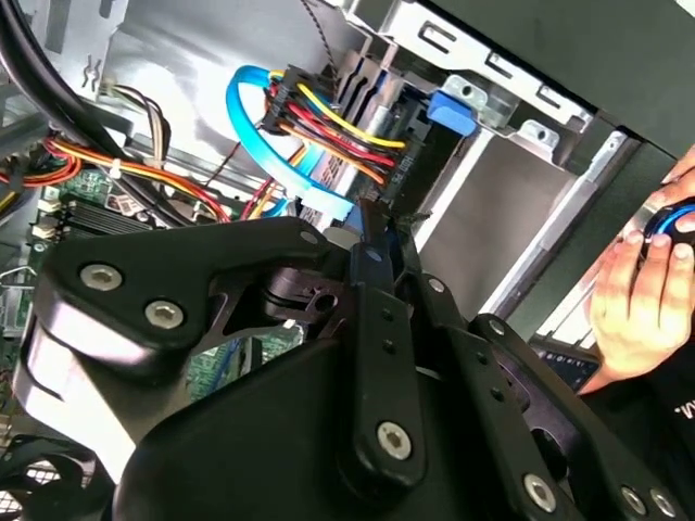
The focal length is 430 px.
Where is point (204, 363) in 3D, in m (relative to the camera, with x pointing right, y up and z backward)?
(-0.124, -0.092, -0.375)

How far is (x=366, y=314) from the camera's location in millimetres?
89

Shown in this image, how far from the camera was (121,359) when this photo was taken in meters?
0.067

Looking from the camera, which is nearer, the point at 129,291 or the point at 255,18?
the point at 129,291

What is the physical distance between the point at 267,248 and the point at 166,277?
0.027 metres

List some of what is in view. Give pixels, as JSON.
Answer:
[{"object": "blue flat cable", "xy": [254, 131]}]

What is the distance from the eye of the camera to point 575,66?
0.448 feet

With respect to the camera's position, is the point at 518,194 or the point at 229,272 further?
the point at 518,194

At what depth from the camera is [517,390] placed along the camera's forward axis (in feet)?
0.350

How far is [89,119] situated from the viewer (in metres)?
0.192

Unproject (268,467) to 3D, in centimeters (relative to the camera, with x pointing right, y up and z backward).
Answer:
(-1.1, -2.9, -5.9)

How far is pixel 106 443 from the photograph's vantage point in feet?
0.223

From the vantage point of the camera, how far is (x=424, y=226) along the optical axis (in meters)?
0.179

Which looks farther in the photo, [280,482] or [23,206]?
[23,206]

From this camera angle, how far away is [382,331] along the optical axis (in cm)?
8.6

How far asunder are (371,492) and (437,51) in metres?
0.123

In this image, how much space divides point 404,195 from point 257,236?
0.084m

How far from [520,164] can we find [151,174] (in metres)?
0.188
